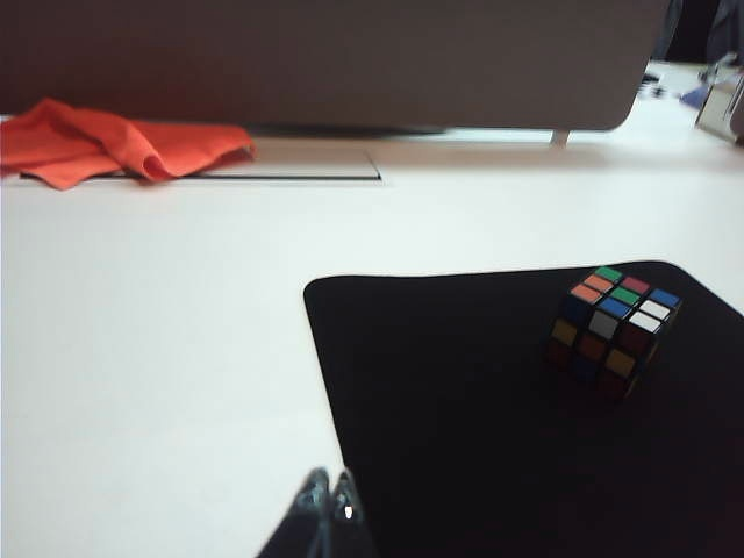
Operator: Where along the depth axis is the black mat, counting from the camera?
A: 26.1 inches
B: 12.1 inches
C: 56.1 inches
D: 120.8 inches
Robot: B
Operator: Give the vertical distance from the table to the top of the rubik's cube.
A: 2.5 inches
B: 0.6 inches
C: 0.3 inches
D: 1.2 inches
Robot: A
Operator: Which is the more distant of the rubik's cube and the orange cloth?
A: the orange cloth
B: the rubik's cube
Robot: A
